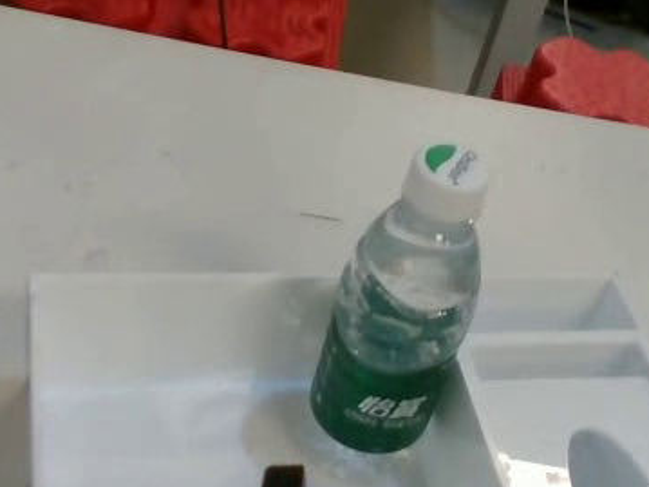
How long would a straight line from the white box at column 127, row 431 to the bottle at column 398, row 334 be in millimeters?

162 millimetres.

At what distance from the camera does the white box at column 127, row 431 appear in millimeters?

538 millimetres.

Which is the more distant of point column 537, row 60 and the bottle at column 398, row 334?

Point column 537, row 60.

